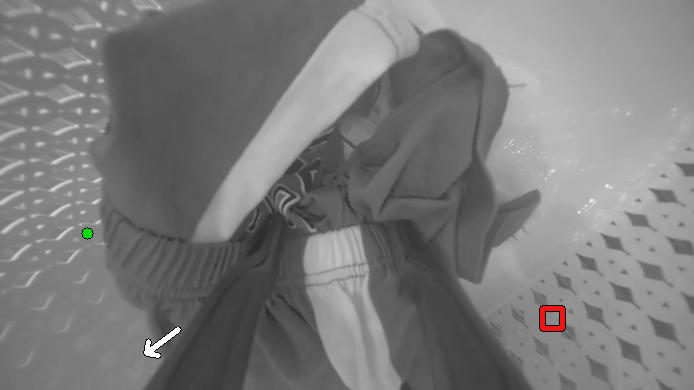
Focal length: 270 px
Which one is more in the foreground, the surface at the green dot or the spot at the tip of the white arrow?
The surface at the green dot.
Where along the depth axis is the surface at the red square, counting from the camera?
About 0.11 m.
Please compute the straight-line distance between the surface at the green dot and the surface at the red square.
About 0.21 m.
